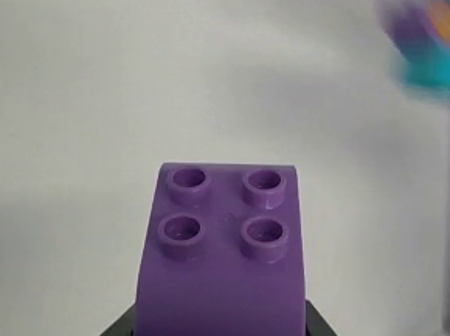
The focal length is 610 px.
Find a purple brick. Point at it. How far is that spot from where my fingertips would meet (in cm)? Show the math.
Where the fingertips would meet: pixel (224, 306), depth ≈ 14.9 cm
Purple brick: pixel (222, 281), depth ≈ 11.9 cm
Ahead = object depth - fingertip depth = 11.9 - 14.9 = -3.0 cm
Right of the fingertips ≈ 0.1 cm
Down from the fingertips ≈ -0.9 cm
Total distance = sqrt(ahead^2 + right^2 + down^2) = sqrt((-3.0)^2 + 0.1^2 + (-0.9)^2) = 3.1 cm
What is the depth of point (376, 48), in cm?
61.0
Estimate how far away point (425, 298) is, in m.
0.77
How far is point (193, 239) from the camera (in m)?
0.12
